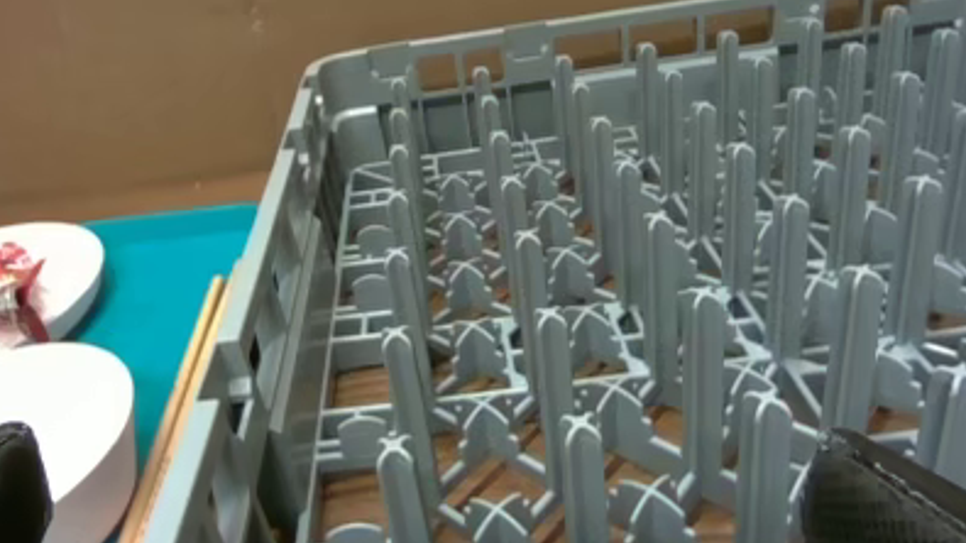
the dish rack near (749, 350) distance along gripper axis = 21.2 centimeters
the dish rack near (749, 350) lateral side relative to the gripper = right
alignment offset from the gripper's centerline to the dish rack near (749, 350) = 14.2 centimeters right, 14.1 centimeters down
